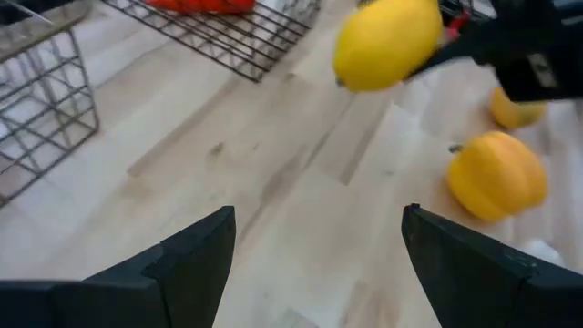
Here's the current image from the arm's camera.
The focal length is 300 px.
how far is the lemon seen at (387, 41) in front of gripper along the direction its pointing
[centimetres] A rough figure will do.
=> Estimated 7 centimetres.
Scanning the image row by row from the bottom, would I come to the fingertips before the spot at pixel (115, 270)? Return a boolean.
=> False.
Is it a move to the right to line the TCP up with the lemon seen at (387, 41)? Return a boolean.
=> true
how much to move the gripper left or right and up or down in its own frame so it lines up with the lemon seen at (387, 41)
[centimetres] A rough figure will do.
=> It's 4 centimetres right and 6 centimetres up in the gripper's frame.
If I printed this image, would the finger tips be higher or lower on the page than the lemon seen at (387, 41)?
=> The finger tips are lower in the image.
